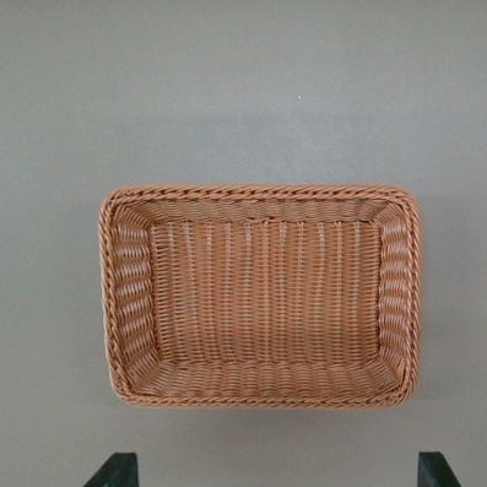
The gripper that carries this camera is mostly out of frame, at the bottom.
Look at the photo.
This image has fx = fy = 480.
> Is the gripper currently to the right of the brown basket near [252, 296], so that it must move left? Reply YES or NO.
YES.
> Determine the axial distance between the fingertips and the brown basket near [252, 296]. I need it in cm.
About 41.3 centimetres.
